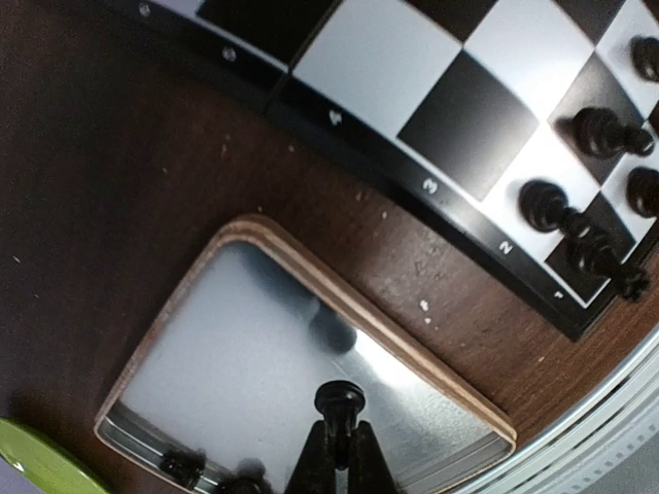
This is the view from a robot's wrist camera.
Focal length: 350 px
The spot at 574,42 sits 2.8 inches from the camera.
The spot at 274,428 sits 6.1 inches from the camera.
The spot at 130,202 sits 4.4 inches from the camera.
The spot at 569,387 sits 5.8 inches from the camera.
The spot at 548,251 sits 3.9 inches from the camera.
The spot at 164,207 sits 4.4 inches from the camera.
